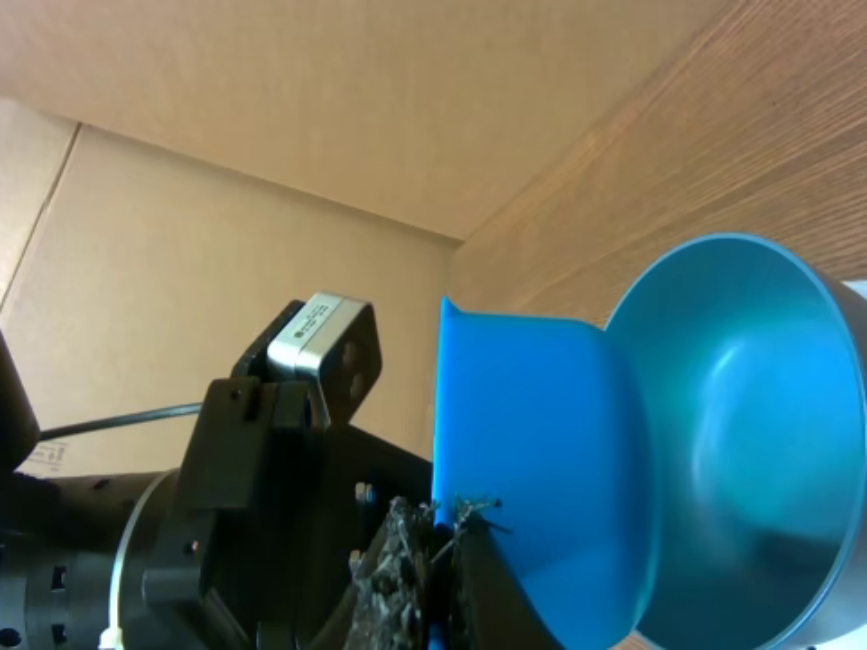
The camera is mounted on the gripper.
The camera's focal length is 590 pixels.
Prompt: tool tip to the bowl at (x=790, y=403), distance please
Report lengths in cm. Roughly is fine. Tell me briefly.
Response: It's 22 cm.

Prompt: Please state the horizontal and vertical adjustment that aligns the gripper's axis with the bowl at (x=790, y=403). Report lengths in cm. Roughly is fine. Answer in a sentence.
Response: The gripper should go 15 cm to the right and 7 cm down.

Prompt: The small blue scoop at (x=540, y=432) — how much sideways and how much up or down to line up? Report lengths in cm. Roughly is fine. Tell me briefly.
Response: Shift it 2 cm to the right and 0 cm up.

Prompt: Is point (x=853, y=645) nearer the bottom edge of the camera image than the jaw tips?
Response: Yes.

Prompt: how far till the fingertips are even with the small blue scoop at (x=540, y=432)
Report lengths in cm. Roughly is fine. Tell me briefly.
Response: That'd be 3 cm.

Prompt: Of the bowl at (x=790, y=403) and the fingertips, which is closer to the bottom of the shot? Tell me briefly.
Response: The fingertips are closer to the bottom edge than the bowl at (x=790, y=403).

